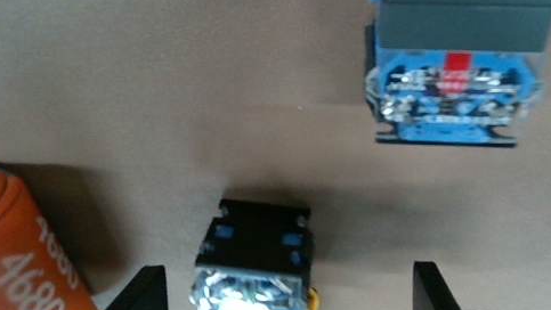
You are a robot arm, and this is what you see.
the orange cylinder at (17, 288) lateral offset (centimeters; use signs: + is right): -8.7
